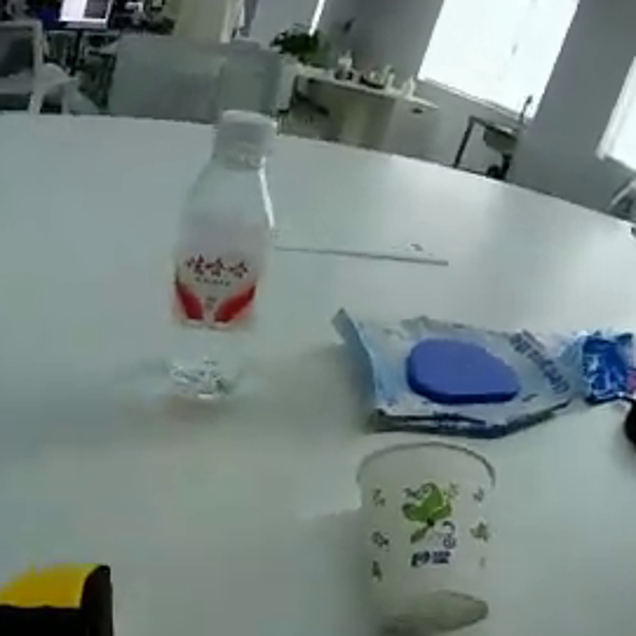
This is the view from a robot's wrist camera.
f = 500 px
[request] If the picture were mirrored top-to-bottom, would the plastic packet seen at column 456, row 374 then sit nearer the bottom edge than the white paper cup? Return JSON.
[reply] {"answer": "yes"}
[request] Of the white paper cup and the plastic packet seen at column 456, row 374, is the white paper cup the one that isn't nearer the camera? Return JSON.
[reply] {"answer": "no"}
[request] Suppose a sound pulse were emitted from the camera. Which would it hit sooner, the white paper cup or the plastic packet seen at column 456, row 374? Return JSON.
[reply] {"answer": "the white paper cup"}
